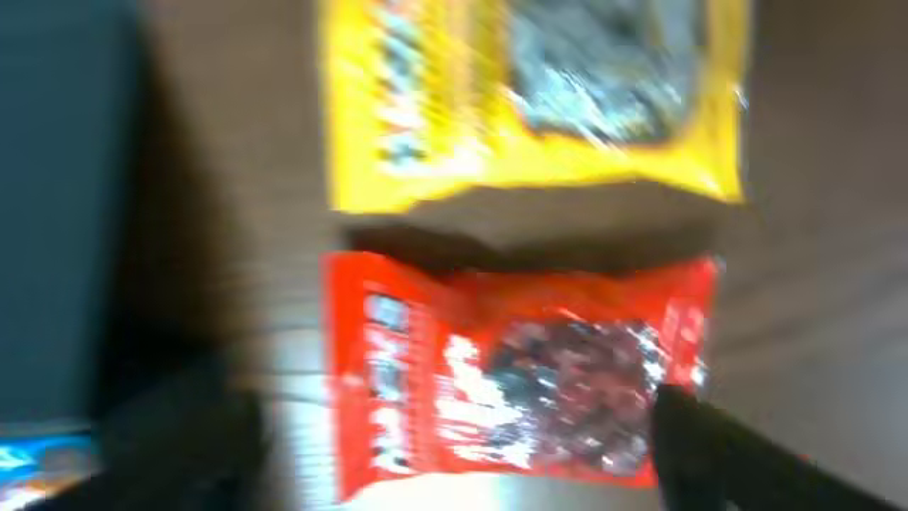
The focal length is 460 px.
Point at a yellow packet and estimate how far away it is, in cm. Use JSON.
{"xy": [497, 92], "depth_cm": 17.5}
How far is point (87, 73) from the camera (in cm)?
20.5
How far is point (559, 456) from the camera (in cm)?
20.5
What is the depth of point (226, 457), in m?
0.082
